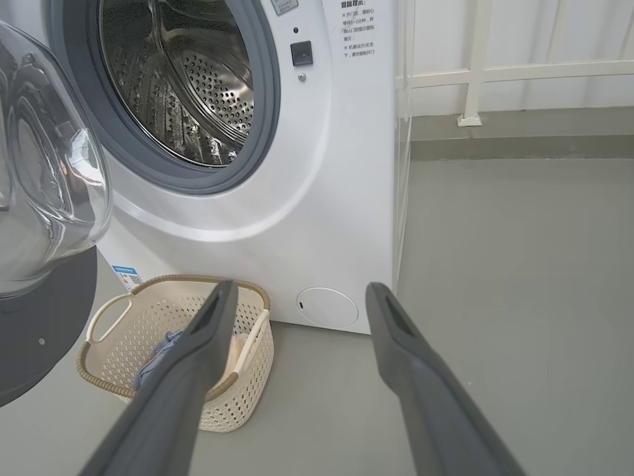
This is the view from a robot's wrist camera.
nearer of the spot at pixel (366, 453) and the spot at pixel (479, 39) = spot at pixel (366, 453)
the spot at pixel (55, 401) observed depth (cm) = 54.3
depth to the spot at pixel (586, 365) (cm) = 49.7
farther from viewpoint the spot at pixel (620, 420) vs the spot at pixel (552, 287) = spot at pixel (552, 287)
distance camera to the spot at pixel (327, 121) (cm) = 35.9
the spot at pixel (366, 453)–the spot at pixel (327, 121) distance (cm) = 42.0
